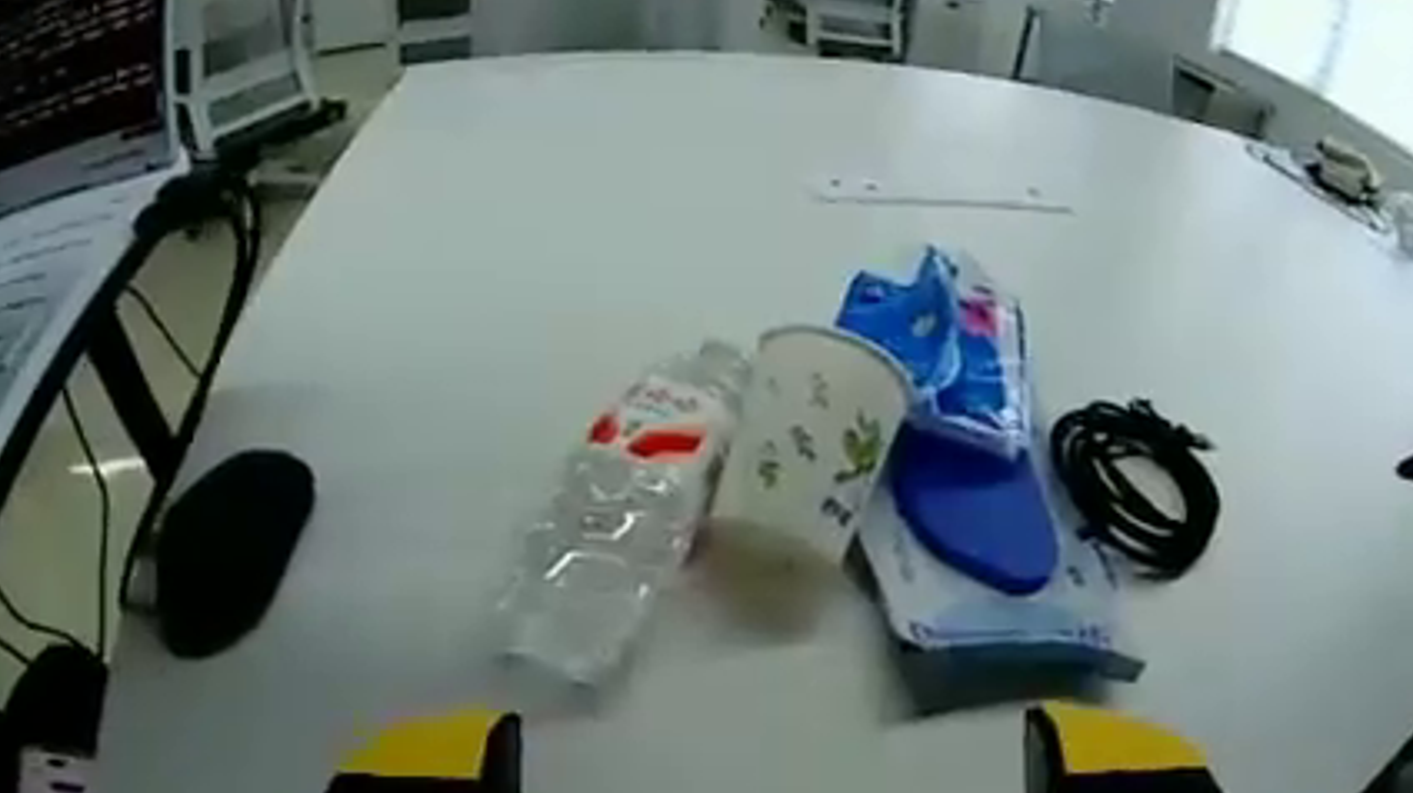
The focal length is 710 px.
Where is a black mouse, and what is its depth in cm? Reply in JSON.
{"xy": [224, 548], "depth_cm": 21.7}
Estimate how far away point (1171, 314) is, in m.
0.521
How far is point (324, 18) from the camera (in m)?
3.580
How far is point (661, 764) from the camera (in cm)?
21.4
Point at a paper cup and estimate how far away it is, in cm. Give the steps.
Pixel: (831, 391)
Edges: (782, 556), (845, 335)
Span in pixels = √((845 − 782)² + (556 − 335)²) = 230 px
True span ≈ 8.6 cm
Depth = focal length × true span / span in pixels = 710 × 8.6 / 230 = 26.5 cm
